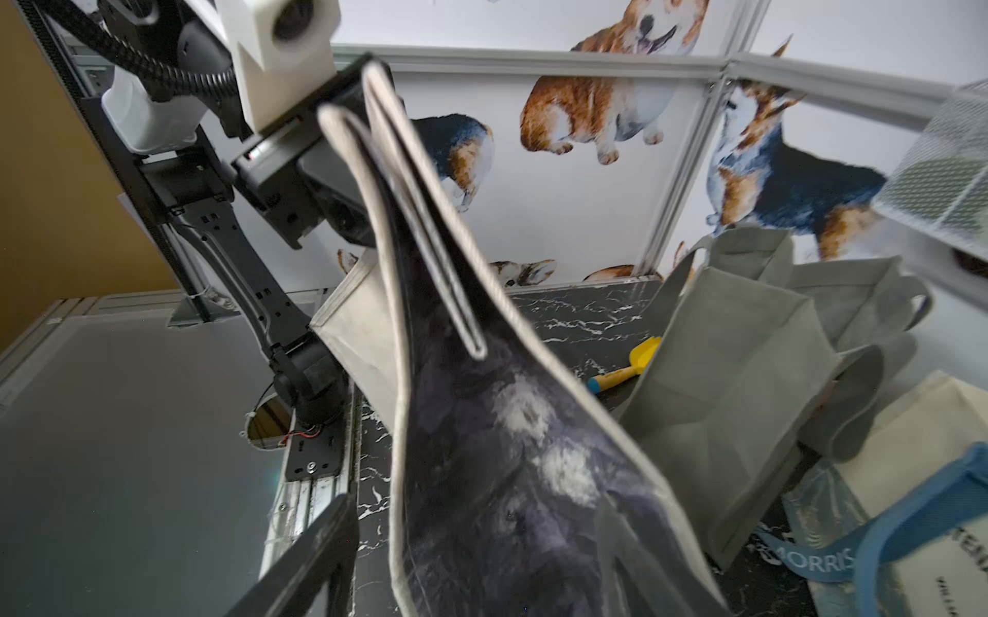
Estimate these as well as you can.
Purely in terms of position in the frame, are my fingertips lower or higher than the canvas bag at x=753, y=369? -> lower
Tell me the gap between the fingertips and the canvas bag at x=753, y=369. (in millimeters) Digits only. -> 378
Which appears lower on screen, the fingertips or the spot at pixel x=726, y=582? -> the spot at pixel x=726, y=582
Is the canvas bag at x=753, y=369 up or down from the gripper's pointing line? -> down
